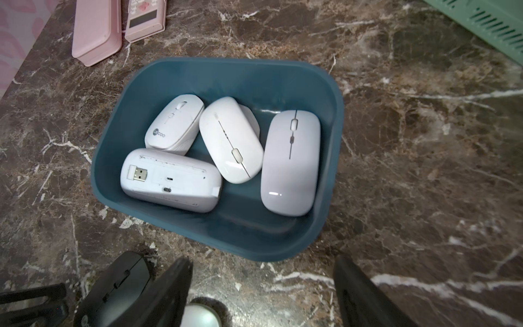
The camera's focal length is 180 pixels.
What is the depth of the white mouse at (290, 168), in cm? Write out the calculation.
Real size ≈ 10.8 cm
Opposite edges: (284, 215), (298, 110)
Size in pixels = √((298 - 284)² + (215 - 110)²) = 106 px
Distance from the camera = focal length · real size / size in pixels = 180 · 10.8 / 106 = 18.3 cm
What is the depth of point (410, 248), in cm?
16.6
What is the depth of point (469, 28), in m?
0.205
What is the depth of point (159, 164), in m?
0.203
